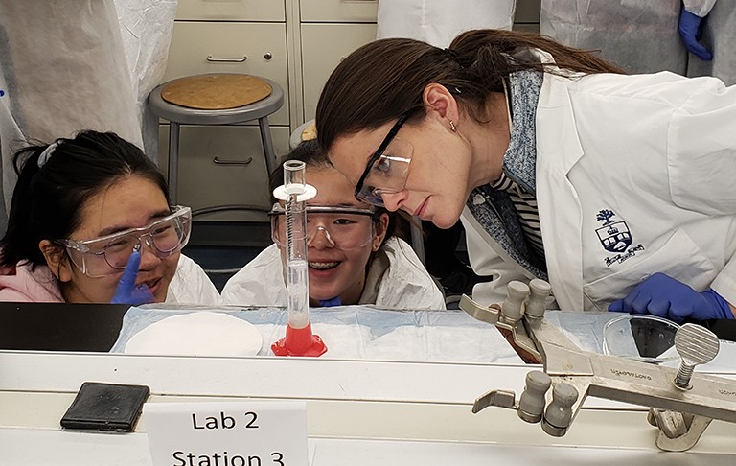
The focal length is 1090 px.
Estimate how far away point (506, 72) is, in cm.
151.7
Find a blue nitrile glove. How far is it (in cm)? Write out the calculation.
Location: (672, 300)
Opposite edges: (610, 303), (729, 307)
Span in pixels = sqrt((729 - 610)**2 + (307 - 303)**2) = 119 px
Actual span ~ 14.2 cm
Depth = focal length * actual span / span in pixels = 1090 * 14.2 / 119 = 130.1 cm
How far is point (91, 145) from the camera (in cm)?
164.7
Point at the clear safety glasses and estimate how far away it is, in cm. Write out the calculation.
Location: (130, 242)
Opposite edges: (73, 262), (191, 225)
Span in pixels = sqrt((191 - 73)**2 + (262 - 225)**2) = 124 px
Actual span ~ 17.1 cm
Depth = focal length * actual span / span in pixels = 1090 * 17.1 / 124 = 150.3 cm
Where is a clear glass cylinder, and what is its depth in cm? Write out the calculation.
Location: (297, 244)
Opposite edges: (293, 160), (299, 327)
Span in pixels = sqrt((299 - 293)**2 + (327 - 160)**2) = 167 px
Actual span ~ 18.2 cm
Depth = focal length * actual span / span in pixels = 1090 * 18.2 / 167 = 118.8 cm
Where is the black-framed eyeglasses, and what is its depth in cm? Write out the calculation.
Location: (386, 167)
Opposite edges: (369, 203), (415, 108)
Span in pixels = sqrt((415 - 369)**2 + (203 - 108)**2) = 106 px
Actual span ~ 14.0 cm
Depth = focal length * actual span / span in pixels = 1090 * 14.0 / 106 = 144.0 cm
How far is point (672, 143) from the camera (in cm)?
138.3
